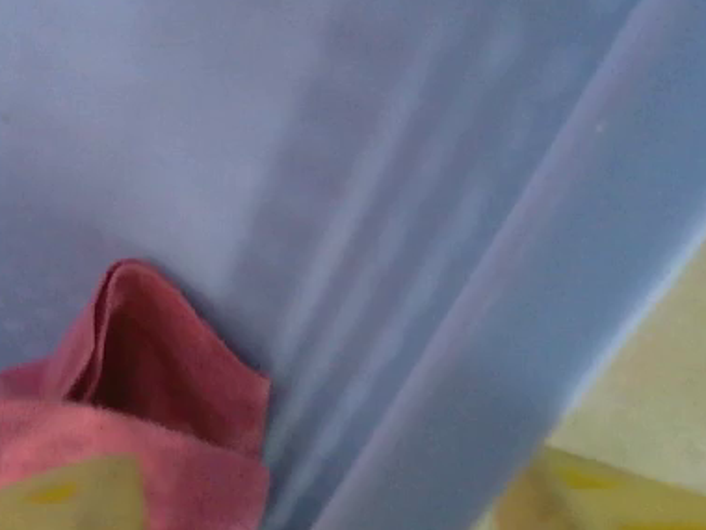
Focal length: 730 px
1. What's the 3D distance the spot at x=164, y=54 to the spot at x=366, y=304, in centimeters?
8 centimeters
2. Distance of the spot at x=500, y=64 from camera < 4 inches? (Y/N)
N
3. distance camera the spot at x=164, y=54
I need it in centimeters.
17 centimeters
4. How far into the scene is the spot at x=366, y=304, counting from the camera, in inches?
6 inches
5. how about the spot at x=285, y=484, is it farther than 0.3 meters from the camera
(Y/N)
N
